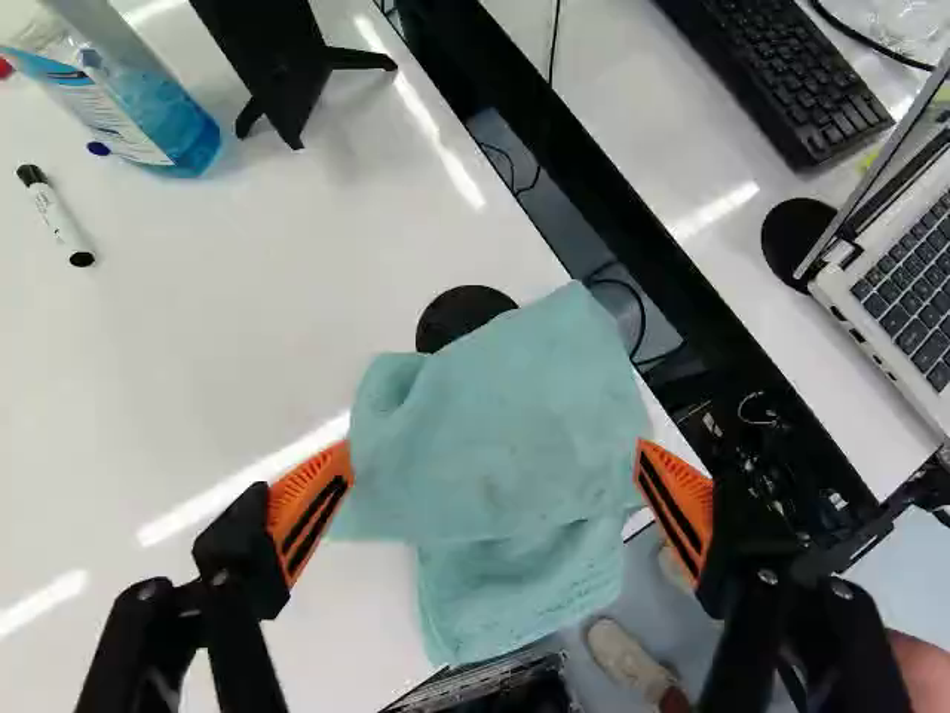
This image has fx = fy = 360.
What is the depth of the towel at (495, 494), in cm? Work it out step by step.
Physical span ≈ 19.6 cm
Endpoints: (441, 349), (547, 633)
Span in pixels = √((547 - 441)² + (633 - 349)²) = 303 px
Distance = focal length · physical span / span in pixels = 360 · 19.6 / 303 = 23.3 cm
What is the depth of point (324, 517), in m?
0.154
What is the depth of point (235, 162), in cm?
30.7
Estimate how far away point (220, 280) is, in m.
0.288
